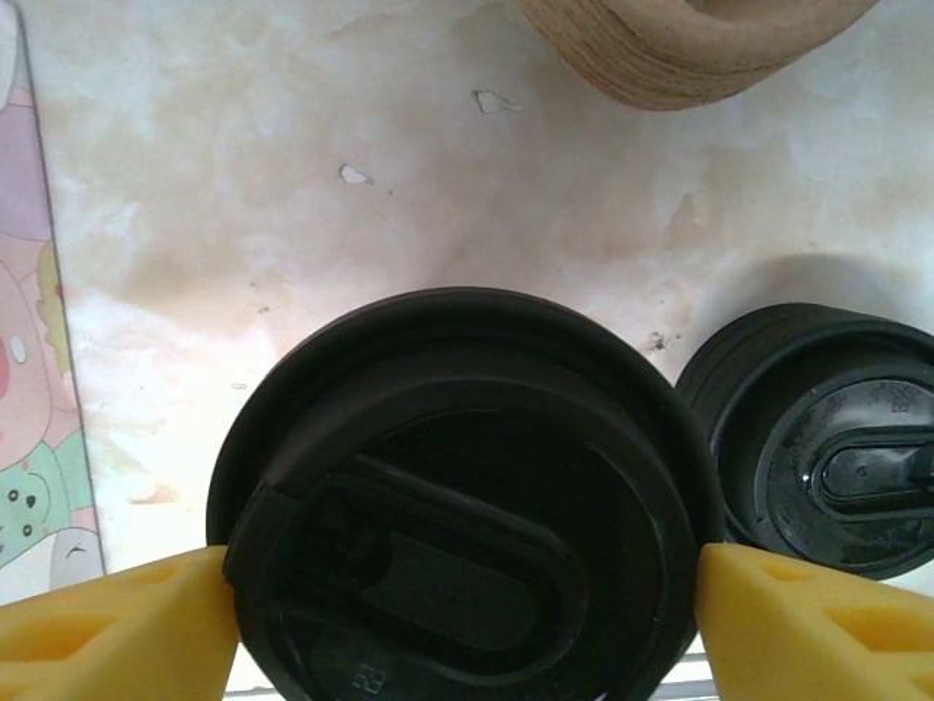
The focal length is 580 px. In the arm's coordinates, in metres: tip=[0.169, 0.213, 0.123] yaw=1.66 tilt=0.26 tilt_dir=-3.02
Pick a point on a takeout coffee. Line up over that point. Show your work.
Takeout coffee: pixel (467, 497)
Where the gripper would land: (471, 573)
Gap right in the image ≈ 0.000 m
Gap up in the image ≈ 0.017 m
Image right, in the arm's axes = (cos(yaw), sin(yaw)) = (cos(1.66), sin(1.66)) = (-0.089, 0.996)
Image up, in the arm's axes = (-sin(yaw), cos(yaw)) = (-0.996, -0.089)
Move = gap right * image right + gap up * image up = 0.000 * (-0.089, 0.996) + 0.017 * (-0.996, -0.089) = (-0.017, -0.002) m
Target = tip + move = (0.169, 0.213) + (-0.017, -0.002) = (0.152, 0.211) m
Length of the move = sqrt((-0.017)^2 + (-0.002)^2) = 0.017 m
Lined up before the move (within 0.02 m)? 0.017 < 0.02, so yes
